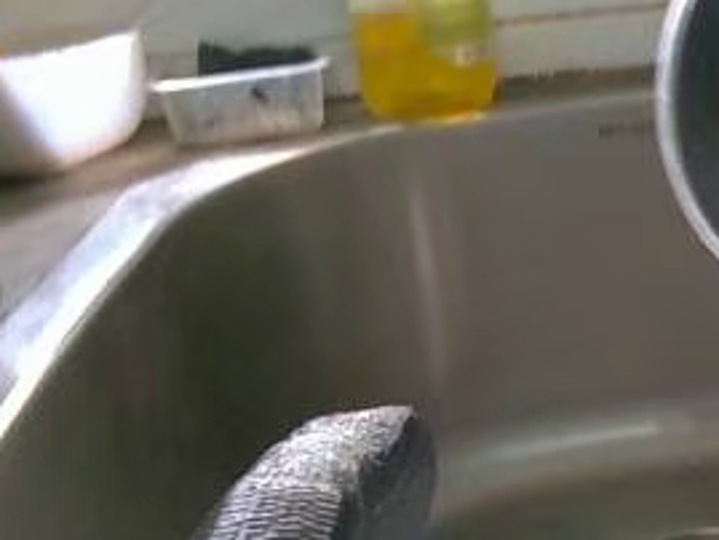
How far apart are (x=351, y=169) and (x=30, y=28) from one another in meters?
0.188

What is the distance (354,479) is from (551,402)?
1.601 feet

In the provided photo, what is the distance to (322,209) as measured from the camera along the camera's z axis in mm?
503

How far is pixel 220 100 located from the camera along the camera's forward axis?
1.687 feet

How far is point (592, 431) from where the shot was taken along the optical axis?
1.813 ft

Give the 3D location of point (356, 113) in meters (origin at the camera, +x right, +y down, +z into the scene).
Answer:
(0.000, -0.076, 0.549)

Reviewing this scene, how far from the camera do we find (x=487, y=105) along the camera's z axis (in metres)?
0.540

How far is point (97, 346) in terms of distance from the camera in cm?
33.4

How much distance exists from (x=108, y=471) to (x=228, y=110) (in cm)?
23.7

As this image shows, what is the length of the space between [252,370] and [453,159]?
145 millimetres

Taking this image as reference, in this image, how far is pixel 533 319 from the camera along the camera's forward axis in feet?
1.792

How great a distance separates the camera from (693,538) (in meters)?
0.497

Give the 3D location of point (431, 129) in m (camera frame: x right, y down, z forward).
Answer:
(0.035, -0.066, 0.525)

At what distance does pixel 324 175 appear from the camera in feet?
1.659

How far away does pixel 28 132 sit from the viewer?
49.7 cm

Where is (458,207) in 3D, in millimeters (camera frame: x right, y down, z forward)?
(48, -30, 531)
